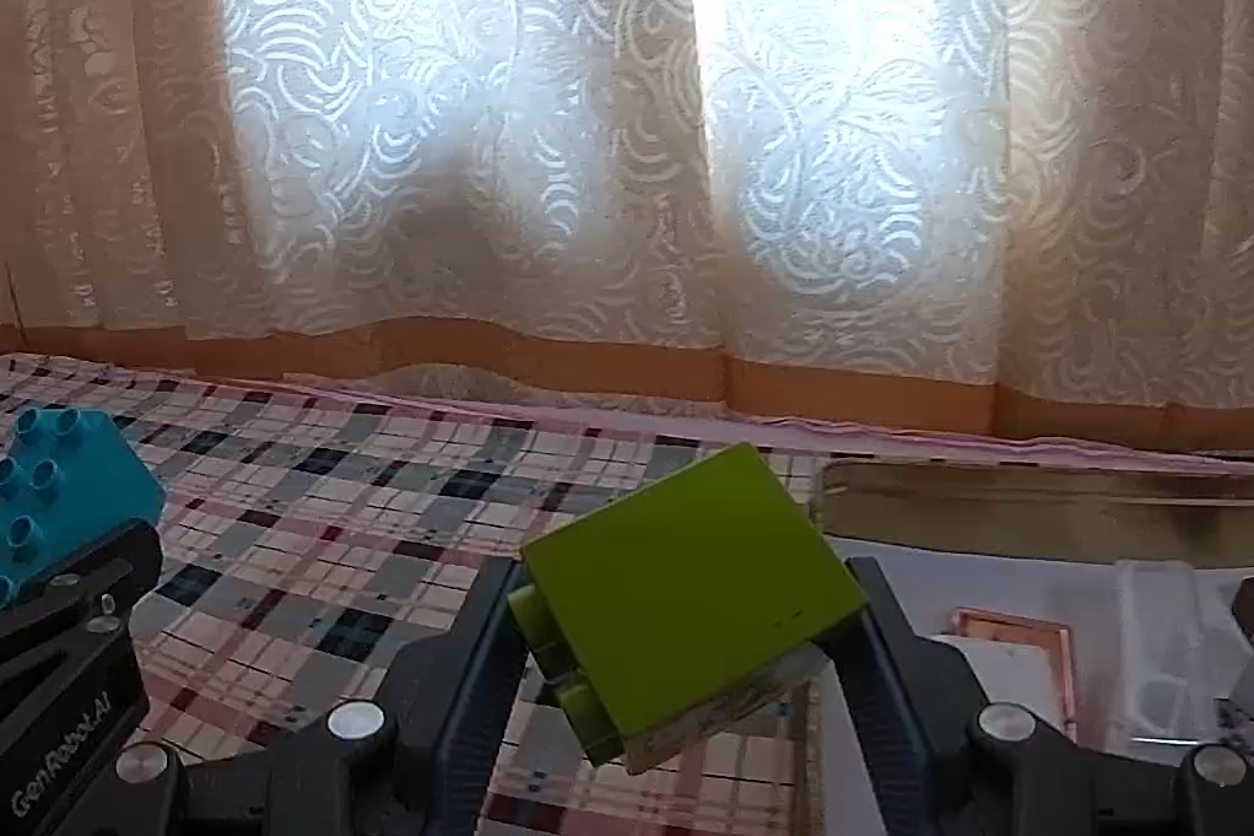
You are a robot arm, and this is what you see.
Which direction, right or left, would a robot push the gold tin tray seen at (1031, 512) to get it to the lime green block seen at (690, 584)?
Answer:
left
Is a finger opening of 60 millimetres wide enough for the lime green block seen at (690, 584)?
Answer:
Yes
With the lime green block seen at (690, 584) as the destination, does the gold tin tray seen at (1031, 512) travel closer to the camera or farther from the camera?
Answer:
closer
